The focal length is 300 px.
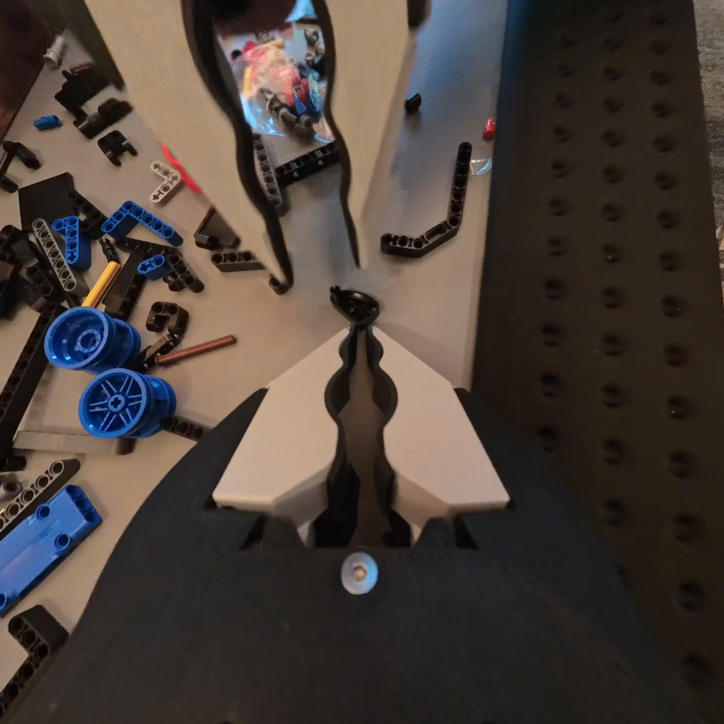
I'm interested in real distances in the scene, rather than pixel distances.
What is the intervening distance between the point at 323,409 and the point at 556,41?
238 mm

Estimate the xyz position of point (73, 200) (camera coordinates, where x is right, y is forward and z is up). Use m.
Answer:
(-0.167, 0.176, 0.094)

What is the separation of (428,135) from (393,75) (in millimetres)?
125

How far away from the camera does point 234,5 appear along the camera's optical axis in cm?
10.0

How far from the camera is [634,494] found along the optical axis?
0.112m

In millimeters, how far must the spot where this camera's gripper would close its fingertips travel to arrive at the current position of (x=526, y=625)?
123

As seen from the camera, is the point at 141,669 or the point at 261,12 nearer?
the point at 141,669

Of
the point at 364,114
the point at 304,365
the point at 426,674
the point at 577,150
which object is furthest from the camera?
the point at 577,150

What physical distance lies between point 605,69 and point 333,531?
0.269 m

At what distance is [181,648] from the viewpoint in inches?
1.64

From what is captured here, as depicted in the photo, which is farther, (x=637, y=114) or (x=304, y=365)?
(x=637, y=114)

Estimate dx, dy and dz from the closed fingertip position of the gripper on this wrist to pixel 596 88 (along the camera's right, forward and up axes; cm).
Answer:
(12.1, 0.6, 12.6)

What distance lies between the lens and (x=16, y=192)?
0.190 meters

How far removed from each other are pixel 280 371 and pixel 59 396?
0.115 meters

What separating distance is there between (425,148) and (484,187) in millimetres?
43

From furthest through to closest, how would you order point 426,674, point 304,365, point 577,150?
point 577,150 > point 304,365 > point 426,674

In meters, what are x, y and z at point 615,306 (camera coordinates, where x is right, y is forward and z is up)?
(0.108, 0.130, 0.024)

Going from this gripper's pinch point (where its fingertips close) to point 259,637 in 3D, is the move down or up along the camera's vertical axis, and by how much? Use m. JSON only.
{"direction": "down", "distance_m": 0.054}

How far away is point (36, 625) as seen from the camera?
0.409 ft

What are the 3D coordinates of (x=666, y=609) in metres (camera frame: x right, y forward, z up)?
(0.103, 0.103, -0.084)

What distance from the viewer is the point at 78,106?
0.653ft

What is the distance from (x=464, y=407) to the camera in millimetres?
87

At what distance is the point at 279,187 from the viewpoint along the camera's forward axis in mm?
179

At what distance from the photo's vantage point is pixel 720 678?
0.097 m

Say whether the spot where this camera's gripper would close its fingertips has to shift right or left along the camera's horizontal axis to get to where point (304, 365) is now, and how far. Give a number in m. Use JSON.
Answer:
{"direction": "left", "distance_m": 0.020}

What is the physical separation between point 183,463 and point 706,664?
173 mm
